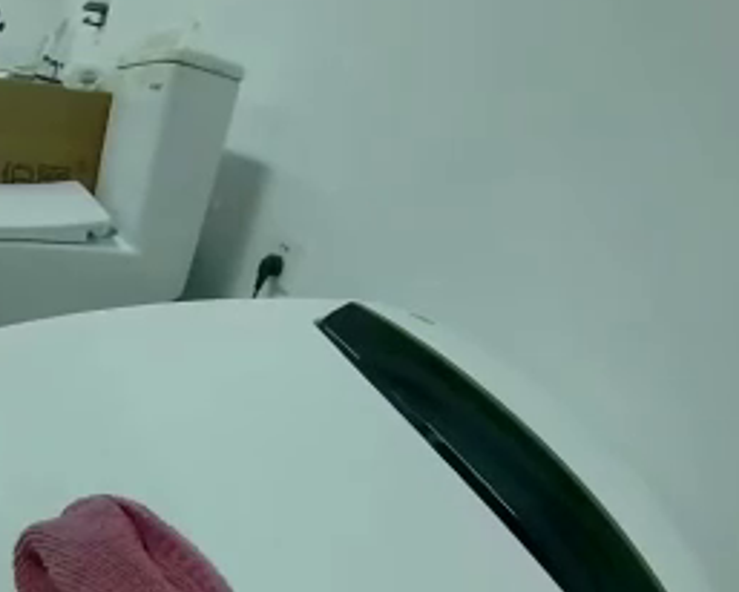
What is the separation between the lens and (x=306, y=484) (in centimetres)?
17.8

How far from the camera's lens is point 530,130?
523 mm

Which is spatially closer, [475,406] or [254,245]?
[475,406]

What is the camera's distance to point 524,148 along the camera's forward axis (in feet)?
1.720

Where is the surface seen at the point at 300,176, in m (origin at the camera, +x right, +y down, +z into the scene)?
(-0.106, -0.202, 0.767)

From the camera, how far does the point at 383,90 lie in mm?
671

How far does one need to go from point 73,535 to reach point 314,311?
28.4 centimetres

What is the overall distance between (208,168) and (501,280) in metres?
0.501

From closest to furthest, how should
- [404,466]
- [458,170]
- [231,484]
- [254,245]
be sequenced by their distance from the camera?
[231,484] → [404,466] → [458,170] → [254,245]

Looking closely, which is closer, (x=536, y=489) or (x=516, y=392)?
(x=536, y=489)

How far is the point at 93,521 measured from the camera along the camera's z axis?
0.082m

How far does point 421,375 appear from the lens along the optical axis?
284mm

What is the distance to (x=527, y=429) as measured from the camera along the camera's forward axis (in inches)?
10.04

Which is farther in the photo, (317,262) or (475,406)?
(317,262)

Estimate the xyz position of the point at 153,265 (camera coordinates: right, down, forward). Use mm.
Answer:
(-370, -73, 734)

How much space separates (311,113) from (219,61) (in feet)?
0.552

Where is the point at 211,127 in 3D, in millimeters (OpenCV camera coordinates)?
(-236, -289, 715)

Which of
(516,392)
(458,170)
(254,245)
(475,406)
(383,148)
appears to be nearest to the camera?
(475,406)

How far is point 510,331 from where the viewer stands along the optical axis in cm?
50.2

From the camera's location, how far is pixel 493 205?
0.541 m

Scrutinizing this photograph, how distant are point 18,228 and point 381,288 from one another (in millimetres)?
546

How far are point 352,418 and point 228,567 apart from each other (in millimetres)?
124

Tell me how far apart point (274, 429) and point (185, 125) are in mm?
637
